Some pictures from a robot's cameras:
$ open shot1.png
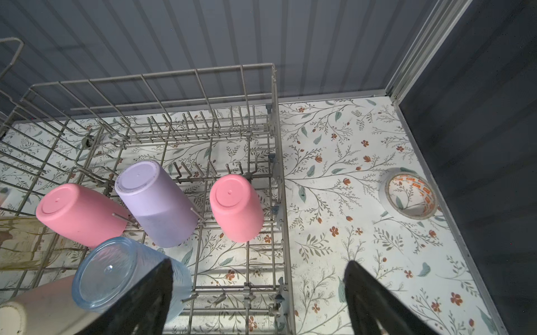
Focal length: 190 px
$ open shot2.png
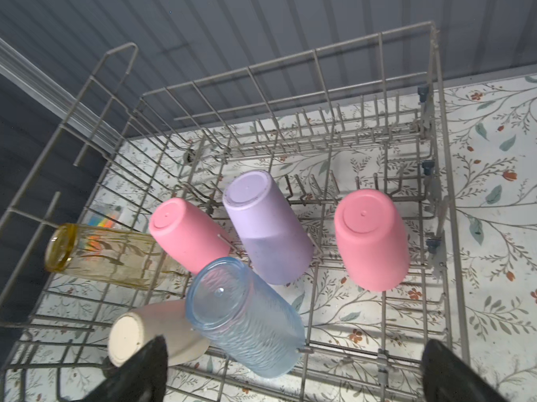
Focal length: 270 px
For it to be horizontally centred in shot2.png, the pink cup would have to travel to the left.
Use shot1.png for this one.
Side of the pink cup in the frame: left.
